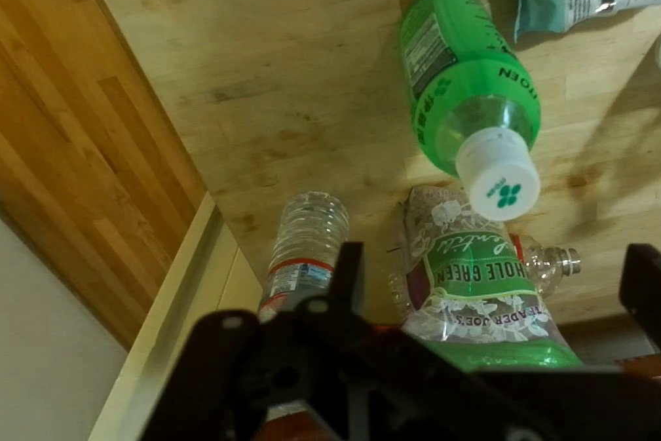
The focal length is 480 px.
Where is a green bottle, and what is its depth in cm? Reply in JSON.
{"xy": [471, 84], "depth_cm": 21.9}
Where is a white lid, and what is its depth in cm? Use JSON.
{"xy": [494, 164], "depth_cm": 18.9}
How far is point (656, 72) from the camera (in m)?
0.392
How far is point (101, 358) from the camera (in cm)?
174.3
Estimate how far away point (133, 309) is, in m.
1.770
